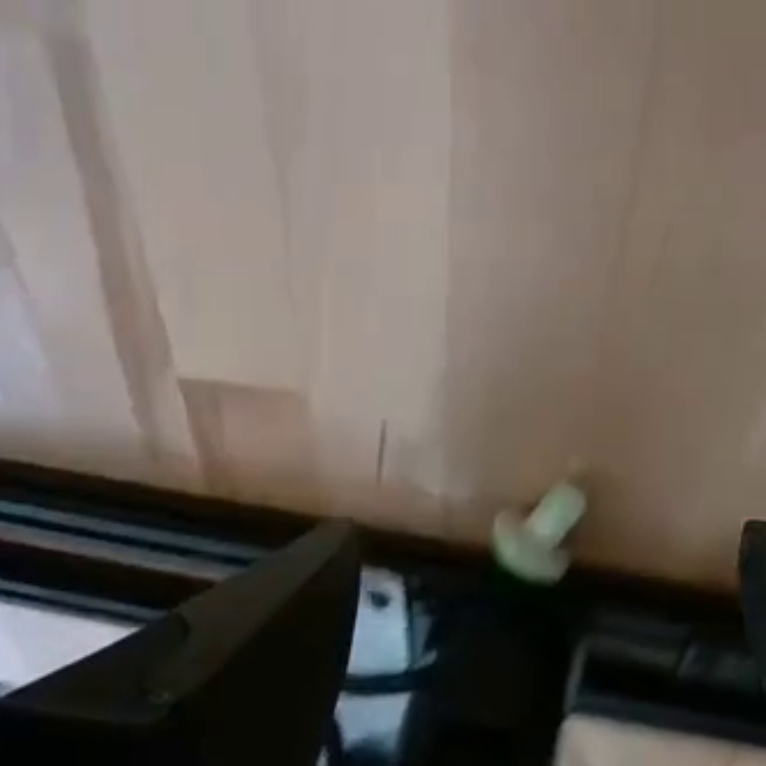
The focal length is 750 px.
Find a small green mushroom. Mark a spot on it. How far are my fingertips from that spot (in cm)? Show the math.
Where the fingertips would meet: at (558, 553), depth ~ 11.0 cm
Small green mushroom: at (538, 529), depth ~ 25.6 cm
Forward = object depth - fingertip depth = 25.6 - 11.0 = 14.6 cm
Right of the fingertips ~ 0.7 cm
Down from the fingertips ~ 1.7 cm
Total distance = sqrt(forward**2 + right**2 + down**2) = sqrt(14.6**2 + 0.7**2 + 1.7**2) = 14.7 cm
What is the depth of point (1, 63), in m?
0.20
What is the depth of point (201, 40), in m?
0.19
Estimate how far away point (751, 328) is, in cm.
21.0
